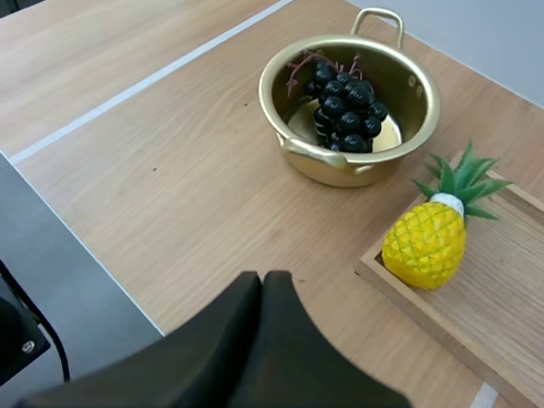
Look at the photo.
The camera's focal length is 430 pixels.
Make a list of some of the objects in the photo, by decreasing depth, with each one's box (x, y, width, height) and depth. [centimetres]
1. gold metal pot: [259, 8, 182, 179], 43.3 cm
2. yellow toy pineapple: [382, 142, 129, 146], 31.0 cm

